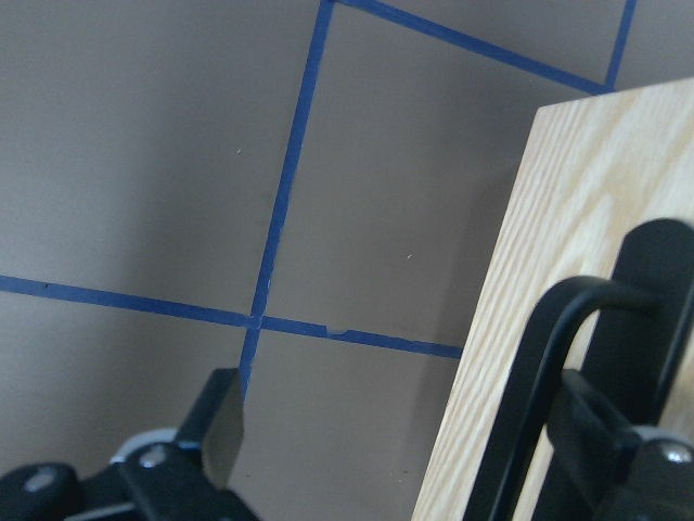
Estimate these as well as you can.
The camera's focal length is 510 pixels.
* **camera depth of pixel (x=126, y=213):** 0.338 metres
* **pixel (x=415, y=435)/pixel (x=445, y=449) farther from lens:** Pixel (x=415, y=435)
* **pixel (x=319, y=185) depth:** 0.368 metres
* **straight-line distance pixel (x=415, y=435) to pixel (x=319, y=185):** 0.222 metres
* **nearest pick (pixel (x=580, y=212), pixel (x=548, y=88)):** Pixel (x=580, y=212)
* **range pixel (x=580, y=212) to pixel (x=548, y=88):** 0.225 metres
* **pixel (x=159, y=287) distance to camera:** 0.352 metres
